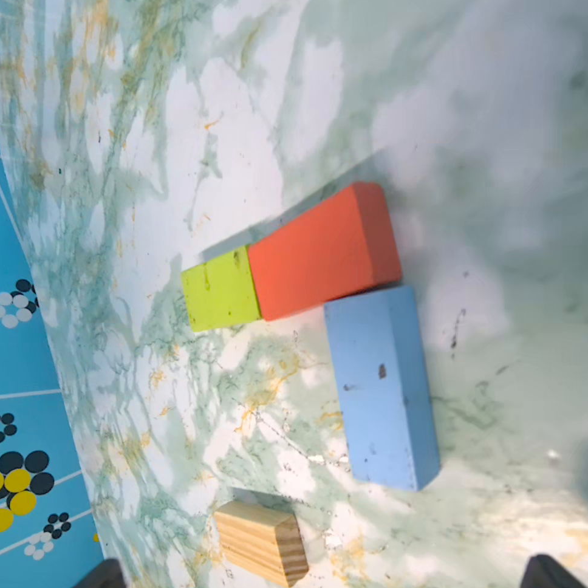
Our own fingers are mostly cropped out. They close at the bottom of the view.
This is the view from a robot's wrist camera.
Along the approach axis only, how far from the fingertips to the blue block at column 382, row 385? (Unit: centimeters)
around 4.6 centimeters
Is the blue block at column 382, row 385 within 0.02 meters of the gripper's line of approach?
no
